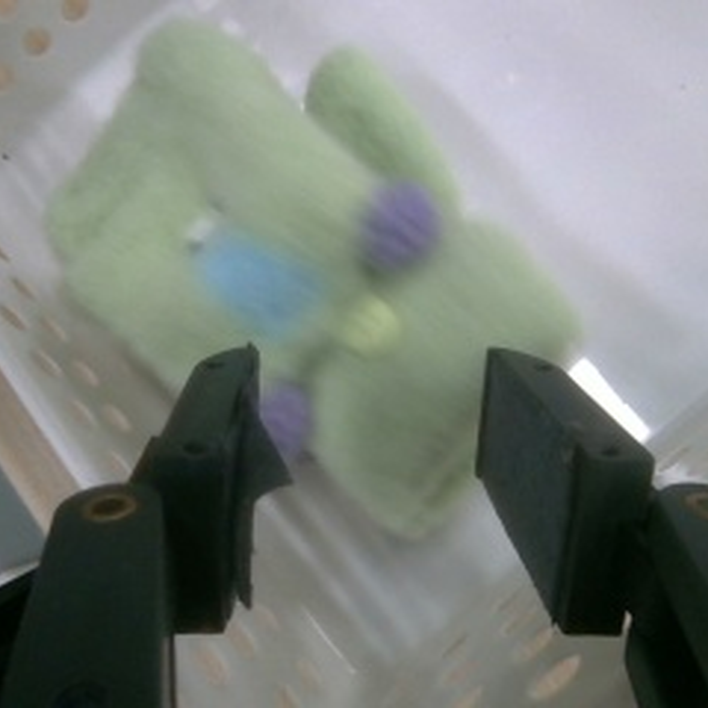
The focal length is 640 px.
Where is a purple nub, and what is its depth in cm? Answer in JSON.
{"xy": [402, 219], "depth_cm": 10.0}
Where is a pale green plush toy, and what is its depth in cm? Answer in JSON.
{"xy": [258, 222], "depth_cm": 11.9}
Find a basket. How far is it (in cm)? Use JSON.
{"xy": [697, 140], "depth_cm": 16.4}
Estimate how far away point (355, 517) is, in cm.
16.4
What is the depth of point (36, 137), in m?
0.204
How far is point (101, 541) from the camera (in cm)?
6.0
